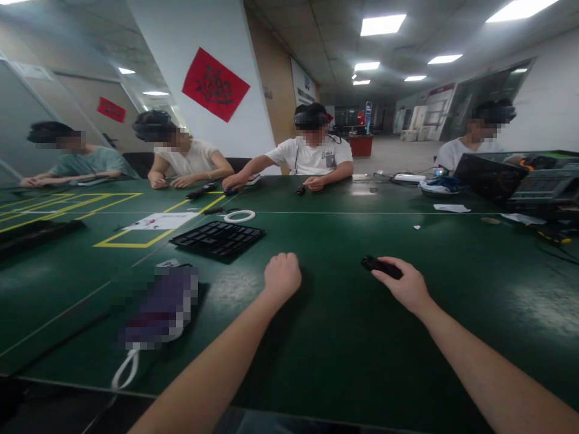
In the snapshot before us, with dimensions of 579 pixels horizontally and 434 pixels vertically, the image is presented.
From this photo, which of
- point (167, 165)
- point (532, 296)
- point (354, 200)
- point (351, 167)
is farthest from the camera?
point (167, 165)

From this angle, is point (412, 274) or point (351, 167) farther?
point (351, 167)

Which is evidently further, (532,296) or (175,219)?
(175,219)

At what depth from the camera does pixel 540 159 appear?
770mm

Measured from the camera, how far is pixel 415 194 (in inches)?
30.25

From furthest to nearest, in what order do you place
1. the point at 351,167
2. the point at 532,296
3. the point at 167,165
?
the point at 167,165 → the point at 351,167 → the point at 532,296

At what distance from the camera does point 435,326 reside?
0.808 ft

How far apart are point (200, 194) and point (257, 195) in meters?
0.303

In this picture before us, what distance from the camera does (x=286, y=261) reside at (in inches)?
16.26

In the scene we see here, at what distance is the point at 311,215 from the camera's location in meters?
0.706

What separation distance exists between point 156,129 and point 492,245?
5.629 ft

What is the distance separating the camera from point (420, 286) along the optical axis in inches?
11.11

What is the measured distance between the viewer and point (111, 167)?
1940 millimetres

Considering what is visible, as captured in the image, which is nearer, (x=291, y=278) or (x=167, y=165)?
(x=291, y=278)

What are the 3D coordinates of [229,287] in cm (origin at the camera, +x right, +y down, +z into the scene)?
(-12.4, 20.2, 43.1)

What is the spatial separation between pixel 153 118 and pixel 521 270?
175.7 cm

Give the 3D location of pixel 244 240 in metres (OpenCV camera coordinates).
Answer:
(-0.130, 0.093, 0.598)

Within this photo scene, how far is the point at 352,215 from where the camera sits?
68.4 centimetres

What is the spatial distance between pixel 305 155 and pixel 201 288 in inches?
44.22

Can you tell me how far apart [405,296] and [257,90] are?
126.61 inches

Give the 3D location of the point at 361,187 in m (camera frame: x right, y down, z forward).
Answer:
(0.382, -0.206, 0.939)

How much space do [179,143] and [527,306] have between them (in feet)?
5.494

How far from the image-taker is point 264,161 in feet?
3.948
